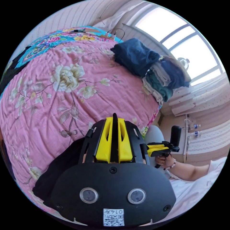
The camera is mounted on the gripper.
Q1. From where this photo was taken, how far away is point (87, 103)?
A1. 307 mm from the camera.

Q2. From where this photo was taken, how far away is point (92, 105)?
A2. 314 mm from the camera.

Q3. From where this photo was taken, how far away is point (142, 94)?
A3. 512 mm from the camera.

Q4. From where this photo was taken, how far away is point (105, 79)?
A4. 384 mm from the camera.

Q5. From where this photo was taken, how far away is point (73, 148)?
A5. 234 mm from the camera.

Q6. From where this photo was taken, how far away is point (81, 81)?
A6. 319 mm from the camera.

